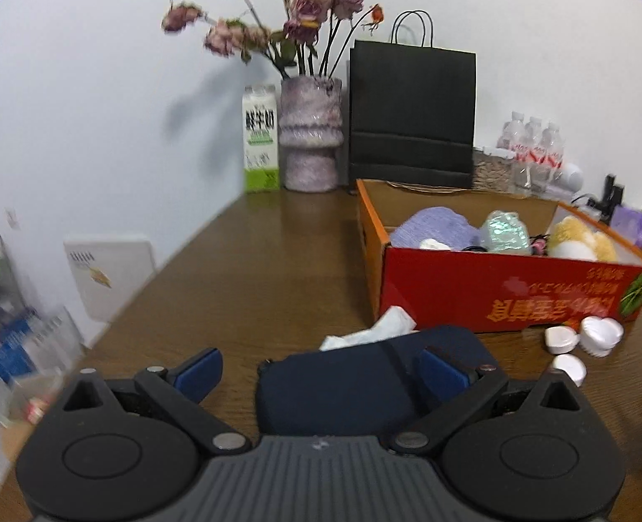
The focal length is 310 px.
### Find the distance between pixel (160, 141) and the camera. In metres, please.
about 0.720 m

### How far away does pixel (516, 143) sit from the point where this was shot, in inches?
about 24.1 in

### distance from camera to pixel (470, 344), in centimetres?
about 17.2 cm

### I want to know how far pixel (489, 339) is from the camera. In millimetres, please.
about 217 mm

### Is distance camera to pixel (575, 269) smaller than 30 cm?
yes

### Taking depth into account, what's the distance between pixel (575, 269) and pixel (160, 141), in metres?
about 0.890 m

